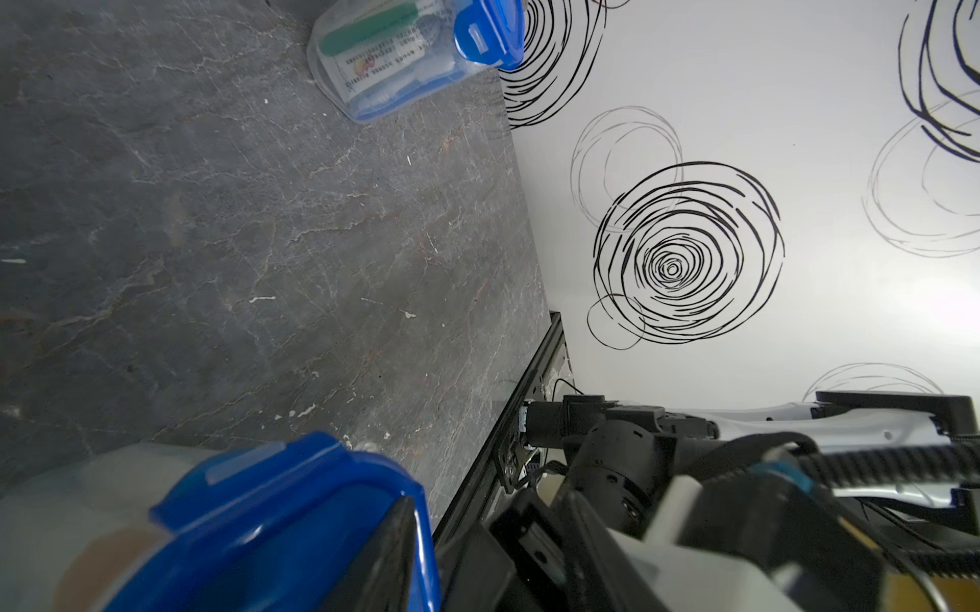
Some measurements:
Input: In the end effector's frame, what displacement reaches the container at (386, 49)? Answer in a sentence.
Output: Using the gripper's own axes, the move from the fingertips to the container at (386, 49) is 6.8 centimeters to the left, 13.1 centimeters up and 21.9 centimeters forward.
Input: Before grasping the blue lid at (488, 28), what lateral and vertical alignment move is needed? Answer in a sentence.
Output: In the plane normal to the approach direction, the tool must move to align with the blue lid at (488, 28) by 0.1 centimeters to the right and 13.6 centimeters up.
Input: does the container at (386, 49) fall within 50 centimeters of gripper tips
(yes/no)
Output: Yes.
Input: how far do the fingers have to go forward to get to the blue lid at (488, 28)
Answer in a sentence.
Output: In the pointing direction, the distance still to close between the jaws and the blue lid at (488, 28) is 19.1 centimeters.
